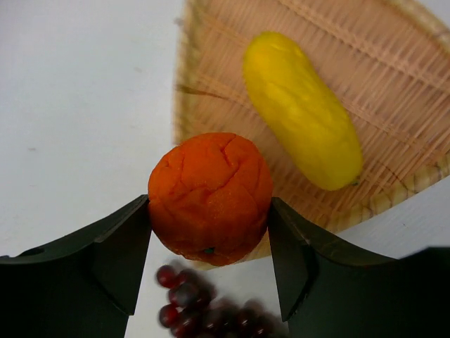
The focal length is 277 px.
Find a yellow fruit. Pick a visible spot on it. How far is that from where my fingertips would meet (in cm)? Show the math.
Where the fingertips would meet: pixel (209, 203), depth ≈ 14.9 cm
Yellow fruit: pixel (302, 107), depth ≈ 17.8 cm
Ahead = object depth - fingertip depth = 17.8 - 14.9 = 2.9 cm
Right of the fingertips ≈ 5.9 cm
Down from the fingertips ≈ -5.9 cm
Straight-line distance = sqrt(ahead^2 + right^2 + down^2) = sqrt(2.9^2 + 5.9^2 + (-5.9)^2) = 8.8 cm
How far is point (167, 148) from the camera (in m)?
0.259
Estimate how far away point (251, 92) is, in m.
0.195
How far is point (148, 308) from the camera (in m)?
0.292
